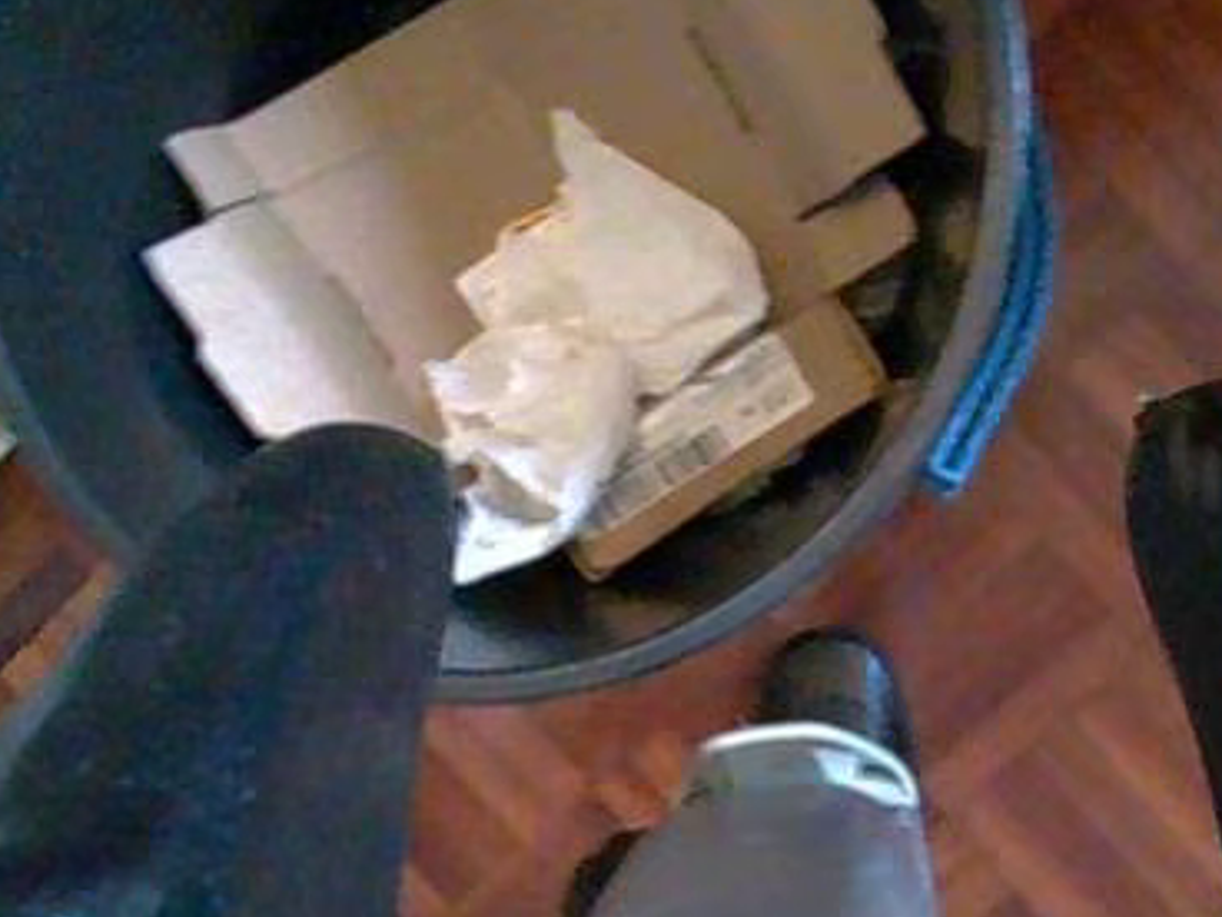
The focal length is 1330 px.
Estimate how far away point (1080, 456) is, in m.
0.59
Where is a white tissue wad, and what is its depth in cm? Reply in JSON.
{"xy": [635, 260], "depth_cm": 44.3}
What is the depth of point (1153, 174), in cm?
56.5
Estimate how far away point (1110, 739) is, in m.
0.61
